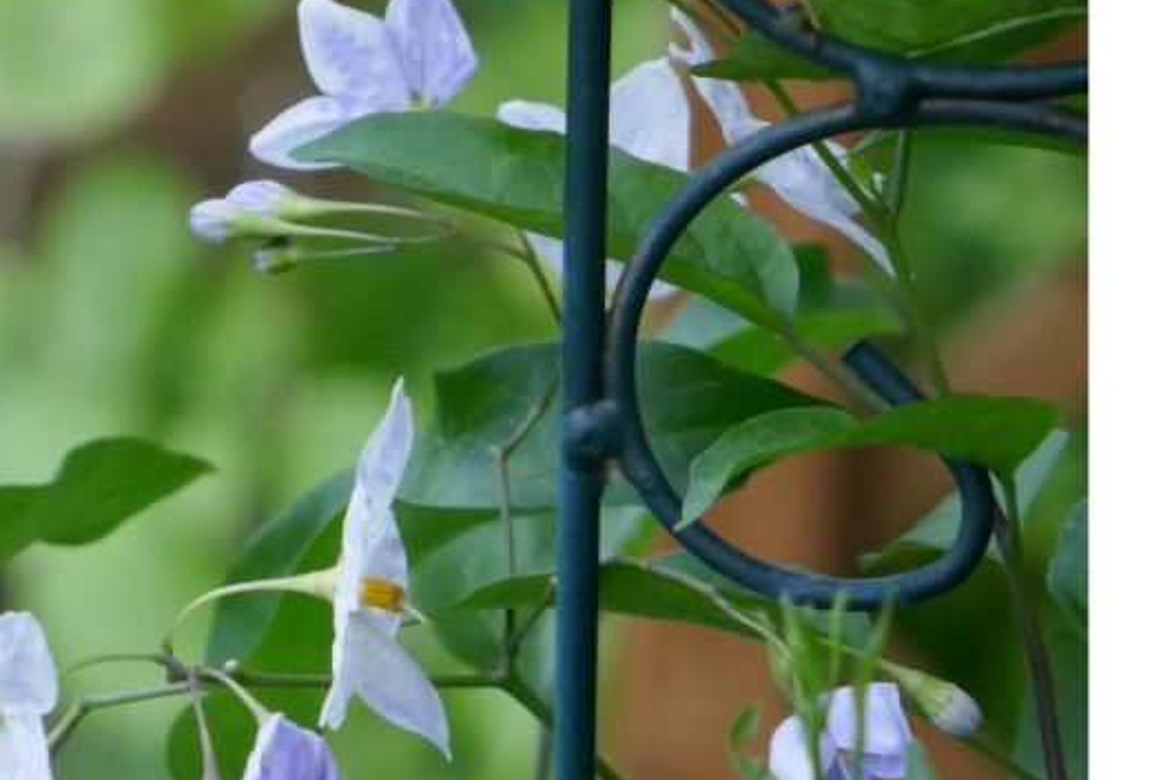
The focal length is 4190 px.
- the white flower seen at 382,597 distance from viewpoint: 0.348 meters
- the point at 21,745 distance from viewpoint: 0.351 meters
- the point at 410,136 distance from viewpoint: 0.350 meters
